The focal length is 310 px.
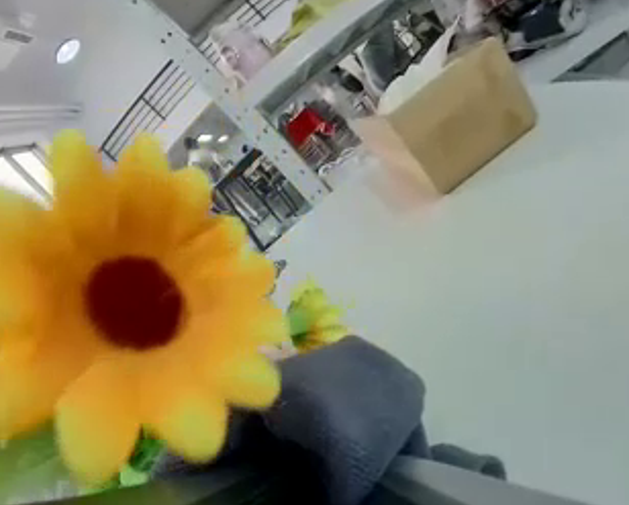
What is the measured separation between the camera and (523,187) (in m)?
0.191

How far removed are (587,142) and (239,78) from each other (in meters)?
0.683

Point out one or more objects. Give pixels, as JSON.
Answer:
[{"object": "cloth", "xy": [346, 401]}]

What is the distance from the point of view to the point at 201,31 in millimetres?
1032

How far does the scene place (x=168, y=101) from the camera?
551.3 cm

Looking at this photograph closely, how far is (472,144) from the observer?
0.236m

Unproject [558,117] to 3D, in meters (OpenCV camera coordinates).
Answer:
(0.206, -0.123, 0.215)

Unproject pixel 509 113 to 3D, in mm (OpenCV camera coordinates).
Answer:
(161, -121, 226)

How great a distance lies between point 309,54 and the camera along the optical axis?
2.006 ft

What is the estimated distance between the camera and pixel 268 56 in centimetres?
65.2

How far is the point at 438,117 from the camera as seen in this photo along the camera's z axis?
0.230 m

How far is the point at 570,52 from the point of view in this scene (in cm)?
62.7
